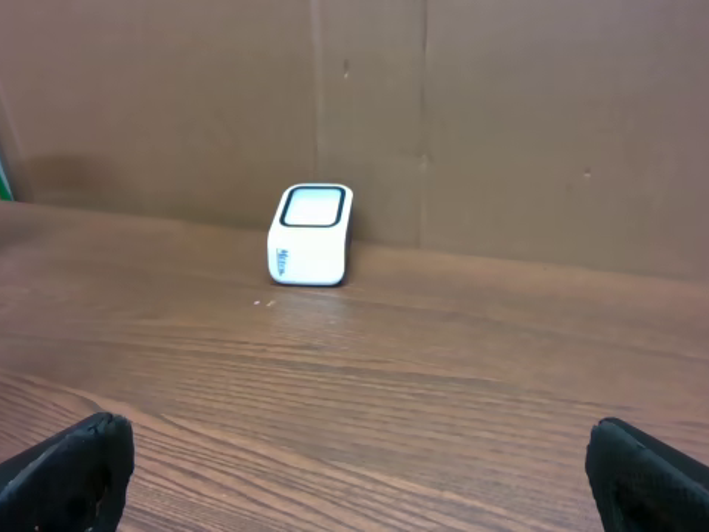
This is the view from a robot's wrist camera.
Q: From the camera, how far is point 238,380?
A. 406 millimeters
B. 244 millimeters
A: A
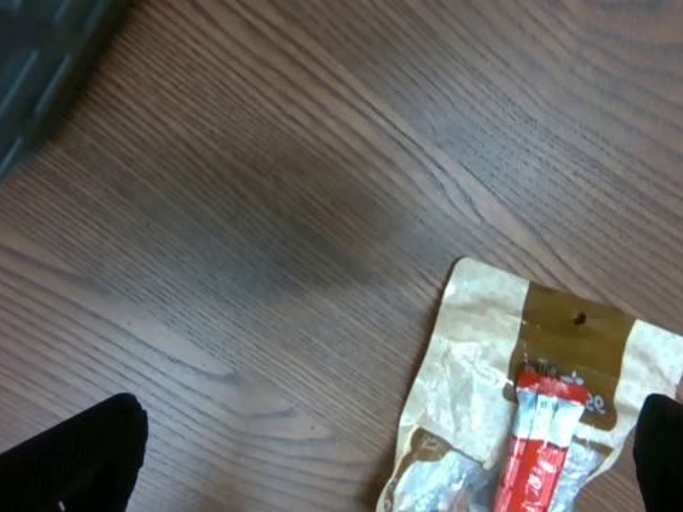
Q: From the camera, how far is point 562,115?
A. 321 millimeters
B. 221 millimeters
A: B
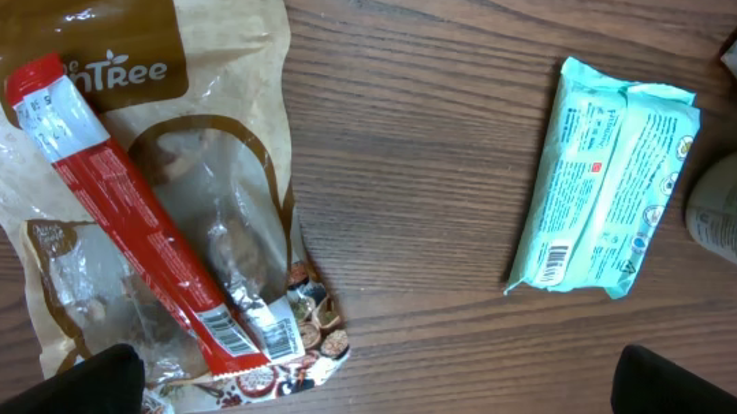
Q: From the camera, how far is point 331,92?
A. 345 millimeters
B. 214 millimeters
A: B
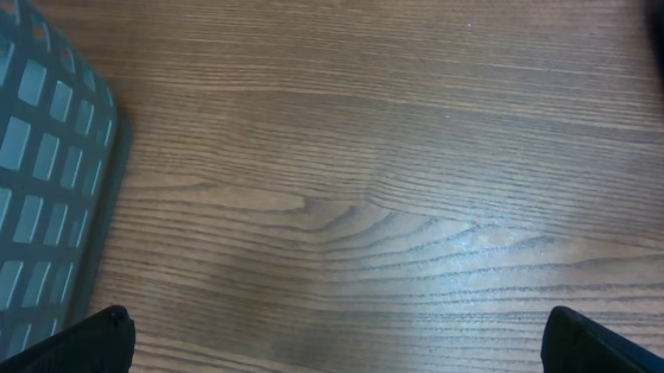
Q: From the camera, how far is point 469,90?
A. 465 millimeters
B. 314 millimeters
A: B
